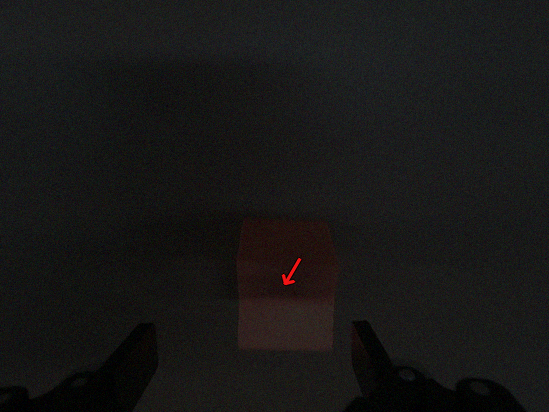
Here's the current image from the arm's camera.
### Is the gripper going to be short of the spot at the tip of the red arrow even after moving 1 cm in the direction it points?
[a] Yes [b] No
[a] Yes

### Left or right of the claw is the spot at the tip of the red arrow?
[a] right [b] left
[a] right

